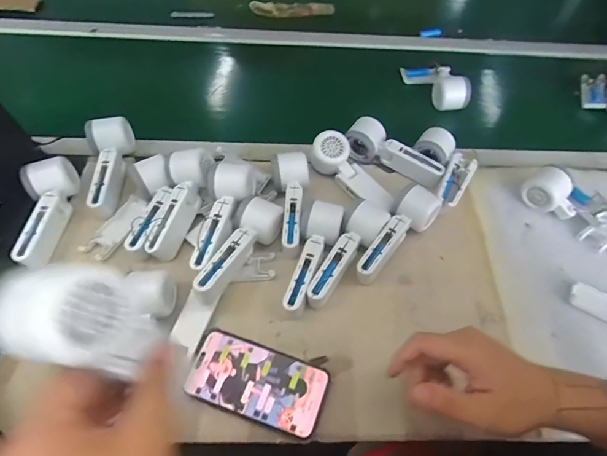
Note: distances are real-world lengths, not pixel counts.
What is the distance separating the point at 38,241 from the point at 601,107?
100.1 cm

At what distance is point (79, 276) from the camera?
0.730 ft

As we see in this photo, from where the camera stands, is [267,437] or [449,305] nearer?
[267,437]

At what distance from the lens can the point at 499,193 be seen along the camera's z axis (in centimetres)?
56.0

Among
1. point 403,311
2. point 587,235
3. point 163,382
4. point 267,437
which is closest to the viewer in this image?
point 163,382

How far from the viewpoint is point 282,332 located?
0.47 meters

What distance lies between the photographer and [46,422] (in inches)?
8.27

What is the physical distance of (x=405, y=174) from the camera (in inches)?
23.14

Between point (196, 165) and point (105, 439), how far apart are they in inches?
15.09

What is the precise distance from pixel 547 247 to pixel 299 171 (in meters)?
0.39

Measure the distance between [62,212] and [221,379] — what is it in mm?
336

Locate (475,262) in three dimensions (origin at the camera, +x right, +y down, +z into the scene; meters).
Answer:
(0.251, 0.049, 0.509)

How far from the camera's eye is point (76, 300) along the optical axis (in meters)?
0.21

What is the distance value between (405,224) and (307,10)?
64.7cm

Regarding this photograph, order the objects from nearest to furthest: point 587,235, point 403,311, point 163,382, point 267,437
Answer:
point 163,382, point 267,437, point 403,311, point 587,235

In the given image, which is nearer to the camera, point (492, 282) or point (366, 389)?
point (366, 389)

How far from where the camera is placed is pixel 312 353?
455 millimetres

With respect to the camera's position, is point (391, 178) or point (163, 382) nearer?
point (163, 382)

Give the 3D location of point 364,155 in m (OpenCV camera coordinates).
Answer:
(0.102, -0.120, 0.592)

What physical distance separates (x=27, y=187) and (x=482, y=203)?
0.67 metres

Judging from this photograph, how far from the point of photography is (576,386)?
29.5 cm

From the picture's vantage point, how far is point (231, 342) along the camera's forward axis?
451 mm

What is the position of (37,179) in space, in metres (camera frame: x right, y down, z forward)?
(-0.371, -0.069, 0.547)
